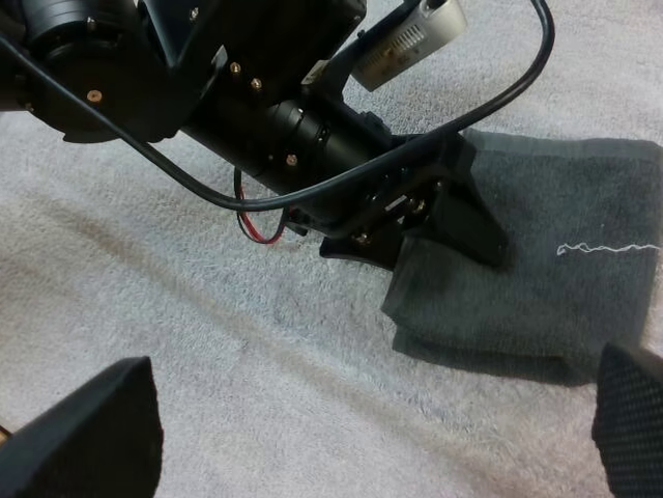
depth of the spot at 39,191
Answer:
56 centimeters
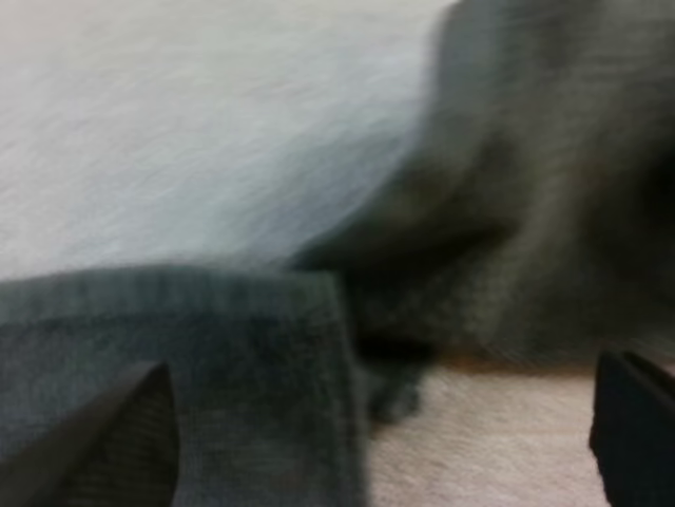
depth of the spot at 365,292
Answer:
18 centimeters
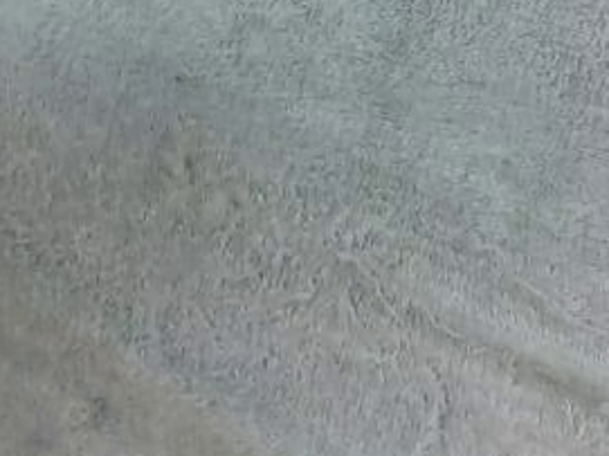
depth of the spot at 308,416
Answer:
42 centimeters
